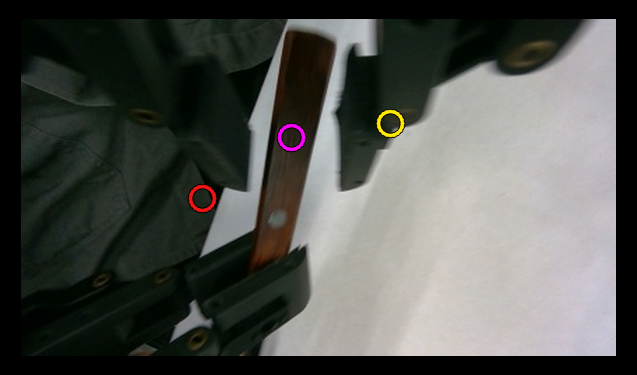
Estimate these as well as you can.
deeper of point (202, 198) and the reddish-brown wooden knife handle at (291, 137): point (202, 198)
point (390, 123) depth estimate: 71 millimeters
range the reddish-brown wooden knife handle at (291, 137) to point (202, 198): 173 millimeters
